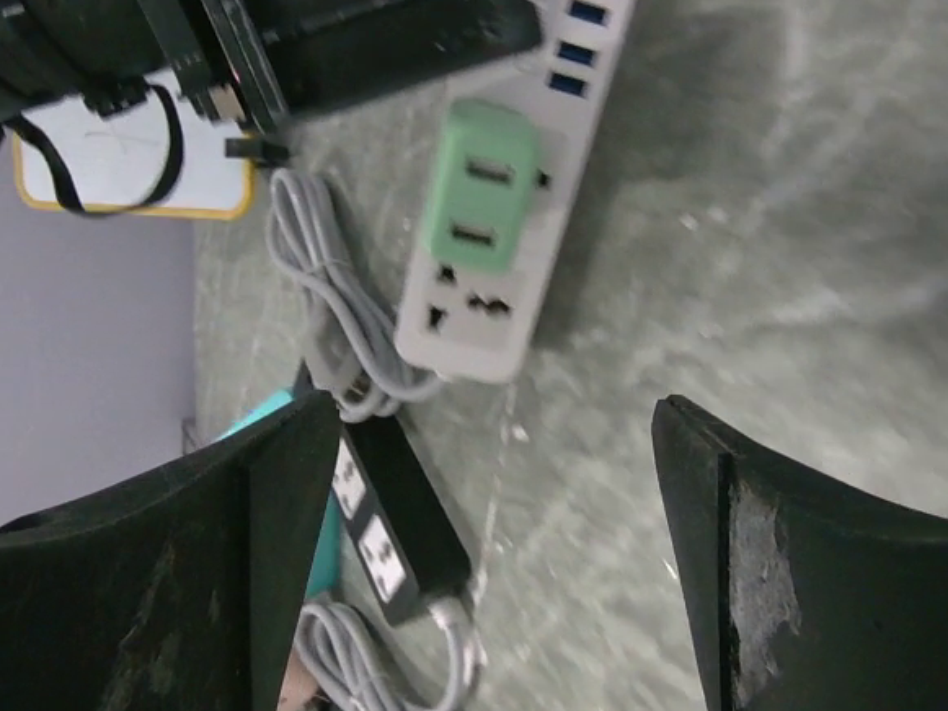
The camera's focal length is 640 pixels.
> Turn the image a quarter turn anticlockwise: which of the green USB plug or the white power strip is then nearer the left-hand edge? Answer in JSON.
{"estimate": "the green USB plug"}
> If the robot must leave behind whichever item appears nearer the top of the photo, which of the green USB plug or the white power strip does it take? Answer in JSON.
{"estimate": "the white power strip"}
